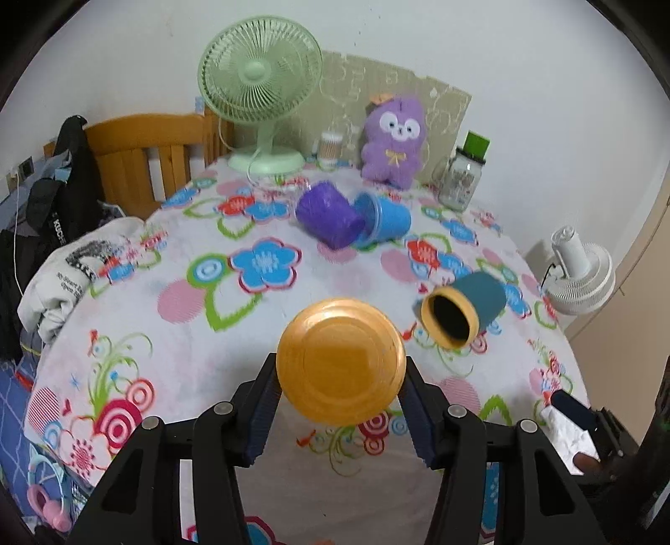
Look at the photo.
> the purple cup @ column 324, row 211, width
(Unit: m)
0.087 metres
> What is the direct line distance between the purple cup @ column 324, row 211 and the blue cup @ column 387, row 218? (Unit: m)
0.082 metres
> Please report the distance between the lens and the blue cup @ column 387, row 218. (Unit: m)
0.317 metres
